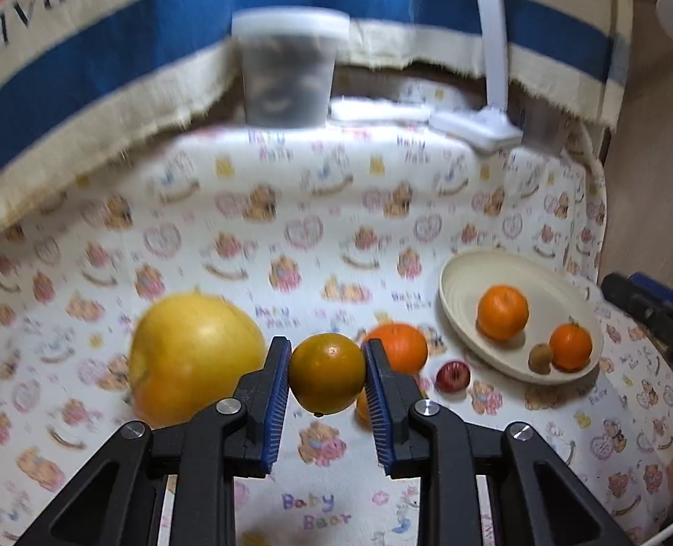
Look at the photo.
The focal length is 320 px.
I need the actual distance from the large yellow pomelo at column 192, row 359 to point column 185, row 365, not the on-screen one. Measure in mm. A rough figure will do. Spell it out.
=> Five millimetres.
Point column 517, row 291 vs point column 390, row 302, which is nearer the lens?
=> Point column 517, row 291.
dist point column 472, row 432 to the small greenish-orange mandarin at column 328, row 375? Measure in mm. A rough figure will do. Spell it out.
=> Fifty-one millimetres.
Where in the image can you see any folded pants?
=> Not found.
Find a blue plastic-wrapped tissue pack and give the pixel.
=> Not in the image.
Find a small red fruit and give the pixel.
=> column 453, row 377
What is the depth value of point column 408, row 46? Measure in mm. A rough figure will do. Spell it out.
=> Two hundred fifty-eight millimetres.
